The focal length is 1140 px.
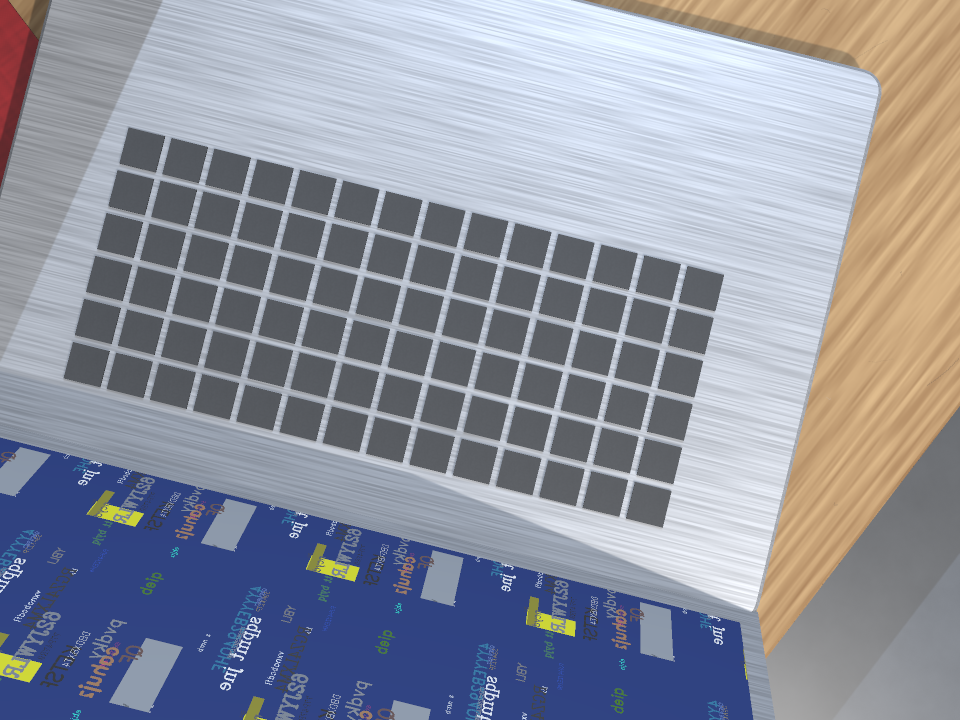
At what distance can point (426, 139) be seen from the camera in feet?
1.609

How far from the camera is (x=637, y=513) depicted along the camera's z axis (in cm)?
48.5

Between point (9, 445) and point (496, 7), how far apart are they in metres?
0.277

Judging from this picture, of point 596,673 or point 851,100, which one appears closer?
point 596,673

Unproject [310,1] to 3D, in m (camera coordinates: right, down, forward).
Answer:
(-0.073, -0.155, 0.492)

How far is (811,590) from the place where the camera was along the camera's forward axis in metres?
0.499

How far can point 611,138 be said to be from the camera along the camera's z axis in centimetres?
49.0

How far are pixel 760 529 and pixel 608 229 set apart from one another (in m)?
0.143

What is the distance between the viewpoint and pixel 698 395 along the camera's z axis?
1.599ft

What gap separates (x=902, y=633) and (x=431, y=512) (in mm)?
859

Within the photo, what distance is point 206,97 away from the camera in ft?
1.611

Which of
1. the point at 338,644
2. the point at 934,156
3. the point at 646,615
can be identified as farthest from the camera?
the point at 934,156

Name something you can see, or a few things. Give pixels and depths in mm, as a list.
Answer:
- laptop (407, 357): 487 mm

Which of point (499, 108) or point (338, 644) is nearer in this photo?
point (338, 644)

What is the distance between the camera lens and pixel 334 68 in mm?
491

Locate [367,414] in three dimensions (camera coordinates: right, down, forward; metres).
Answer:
(-0.048, 0.023, 0.487)

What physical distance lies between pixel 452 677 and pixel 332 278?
176 millimetres

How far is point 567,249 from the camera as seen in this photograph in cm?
48.8
